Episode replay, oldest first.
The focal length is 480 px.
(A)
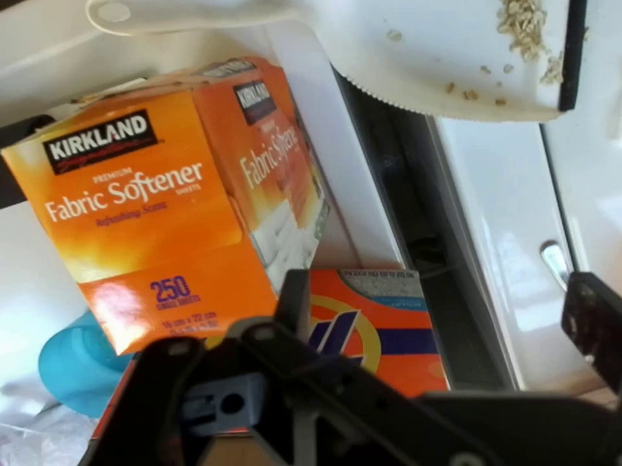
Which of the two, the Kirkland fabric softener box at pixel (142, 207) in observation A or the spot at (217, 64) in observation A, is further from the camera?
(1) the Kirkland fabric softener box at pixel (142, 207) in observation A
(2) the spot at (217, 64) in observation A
(2)
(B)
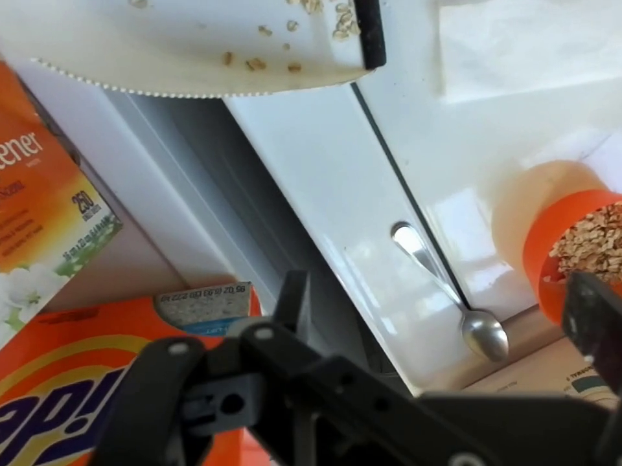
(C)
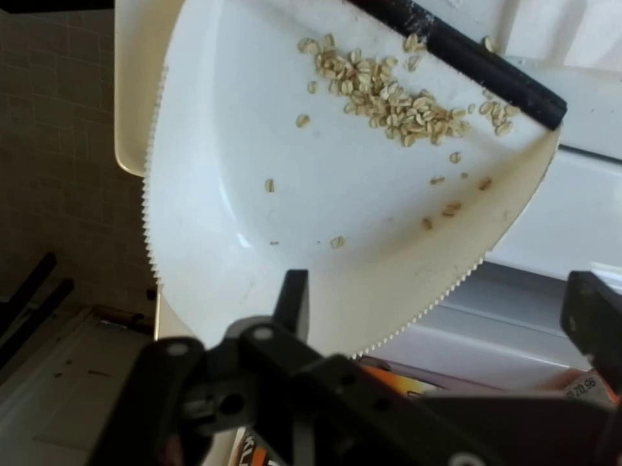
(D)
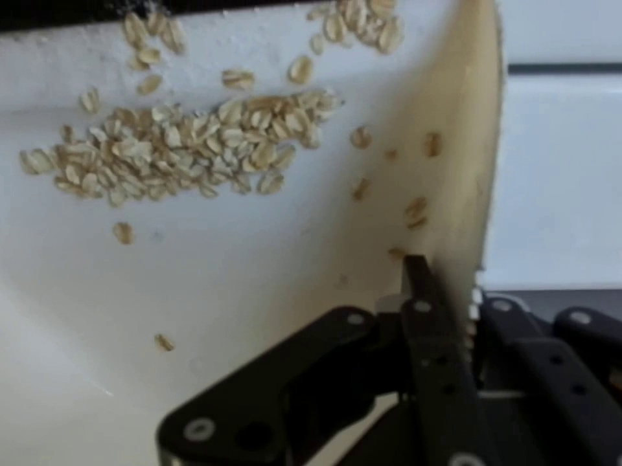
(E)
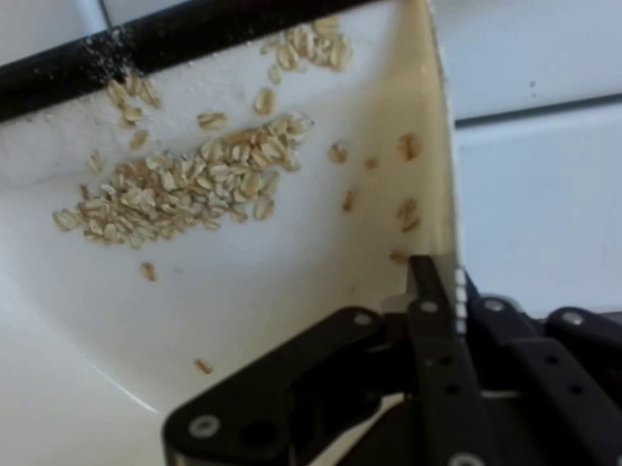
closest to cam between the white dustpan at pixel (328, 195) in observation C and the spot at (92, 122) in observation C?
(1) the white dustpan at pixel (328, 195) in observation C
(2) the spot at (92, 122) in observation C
(1)
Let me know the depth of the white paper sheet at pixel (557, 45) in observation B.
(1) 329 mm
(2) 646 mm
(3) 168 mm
(1)
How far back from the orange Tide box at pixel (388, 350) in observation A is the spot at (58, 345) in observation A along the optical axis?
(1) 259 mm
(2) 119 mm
(2)
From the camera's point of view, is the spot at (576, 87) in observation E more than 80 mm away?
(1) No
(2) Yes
(2)
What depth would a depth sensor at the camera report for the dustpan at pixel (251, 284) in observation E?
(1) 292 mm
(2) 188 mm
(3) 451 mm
(2)
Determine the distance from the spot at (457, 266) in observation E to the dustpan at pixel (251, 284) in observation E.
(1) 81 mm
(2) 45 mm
(1)
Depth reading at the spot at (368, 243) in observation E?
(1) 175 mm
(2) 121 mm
(1)
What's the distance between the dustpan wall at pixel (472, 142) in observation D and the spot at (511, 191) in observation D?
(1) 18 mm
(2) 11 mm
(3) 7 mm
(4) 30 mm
(4)
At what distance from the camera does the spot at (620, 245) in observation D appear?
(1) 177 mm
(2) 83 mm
(1)
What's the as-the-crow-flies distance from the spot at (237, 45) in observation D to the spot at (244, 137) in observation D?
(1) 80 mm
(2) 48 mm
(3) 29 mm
(3)
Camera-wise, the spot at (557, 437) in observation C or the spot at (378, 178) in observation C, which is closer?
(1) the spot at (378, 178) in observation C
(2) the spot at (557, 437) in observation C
(2)
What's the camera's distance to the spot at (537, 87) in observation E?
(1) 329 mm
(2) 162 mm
(2)
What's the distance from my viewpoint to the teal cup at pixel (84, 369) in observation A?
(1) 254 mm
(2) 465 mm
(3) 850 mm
(2)
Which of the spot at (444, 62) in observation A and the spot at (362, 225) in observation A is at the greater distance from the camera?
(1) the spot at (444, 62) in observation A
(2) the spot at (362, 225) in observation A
(2)
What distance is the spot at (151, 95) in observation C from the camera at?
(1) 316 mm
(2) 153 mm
(1)
